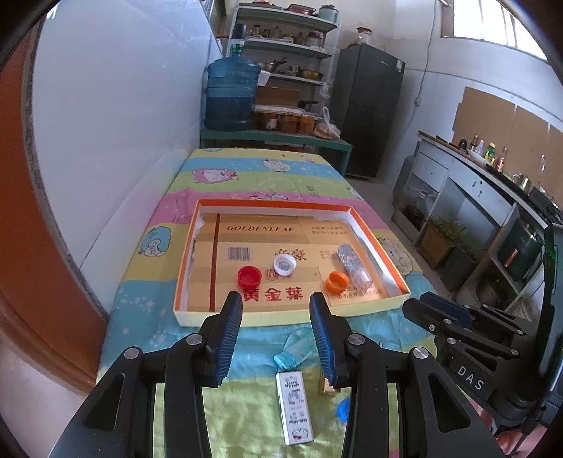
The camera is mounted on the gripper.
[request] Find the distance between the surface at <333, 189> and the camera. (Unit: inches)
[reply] 22.4in
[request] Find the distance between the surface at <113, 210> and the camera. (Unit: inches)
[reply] 9.0in
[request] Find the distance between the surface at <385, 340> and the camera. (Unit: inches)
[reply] 9.2in
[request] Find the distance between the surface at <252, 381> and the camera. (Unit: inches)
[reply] 7.2in
